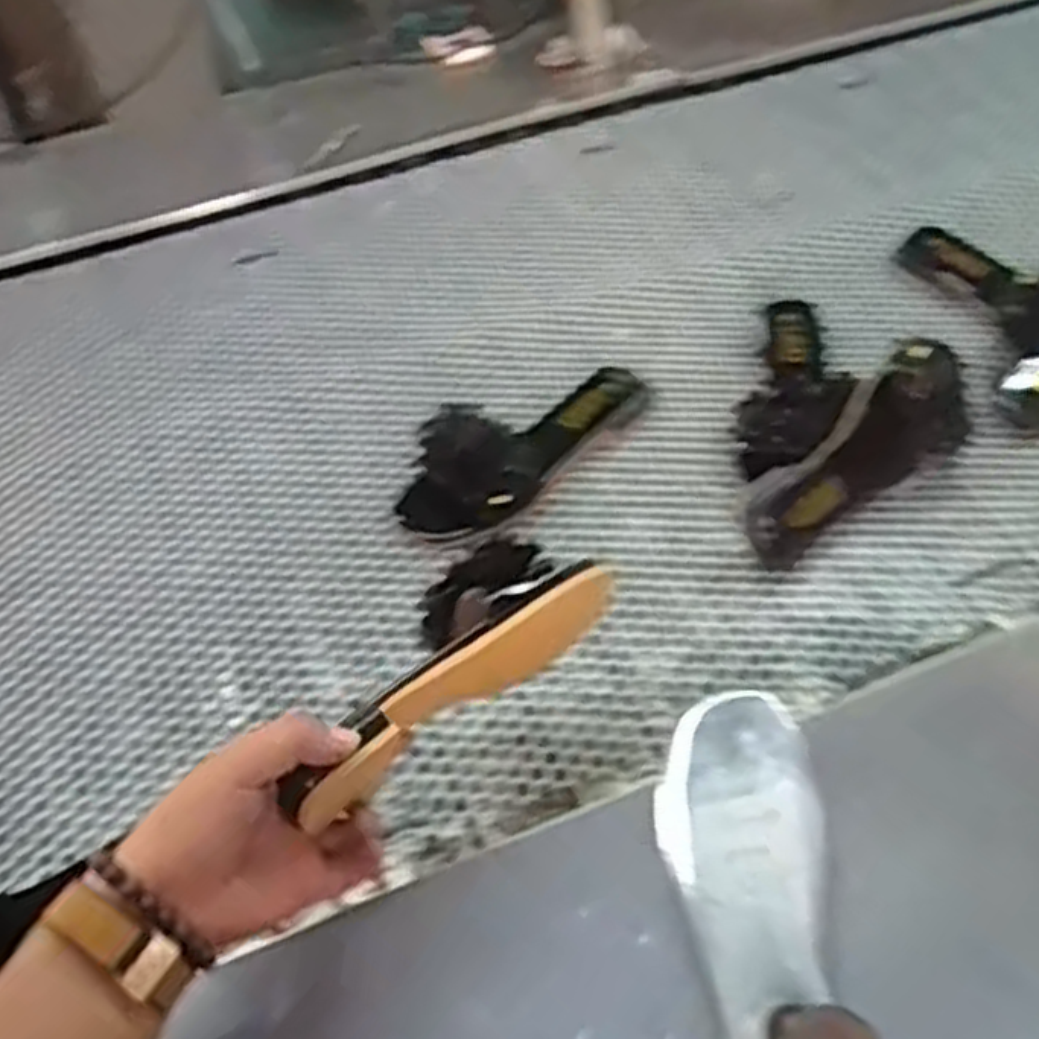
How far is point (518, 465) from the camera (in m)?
0.88
